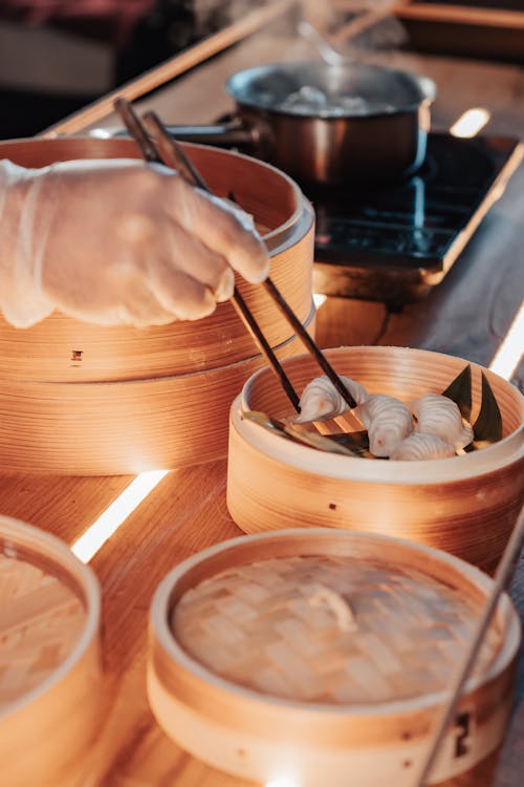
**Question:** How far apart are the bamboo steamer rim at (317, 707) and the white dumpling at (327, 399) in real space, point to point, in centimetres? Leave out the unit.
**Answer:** 25.1

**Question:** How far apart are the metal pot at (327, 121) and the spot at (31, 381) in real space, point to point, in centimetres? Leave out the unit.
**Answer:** 50.0

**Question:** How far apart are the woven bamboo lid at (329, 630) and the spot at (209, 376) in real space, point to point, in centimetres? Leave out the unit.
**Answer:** 27.8

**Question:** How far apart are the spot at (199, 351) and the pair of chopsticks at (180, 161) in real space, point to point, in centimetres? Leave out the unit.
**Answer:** 17.6

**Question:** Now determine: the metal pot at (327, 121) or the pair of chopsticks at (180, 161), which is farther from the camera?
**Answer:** metal pot

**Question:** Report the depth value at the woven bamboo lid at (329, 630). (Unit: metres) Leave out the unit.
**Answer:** 0.789

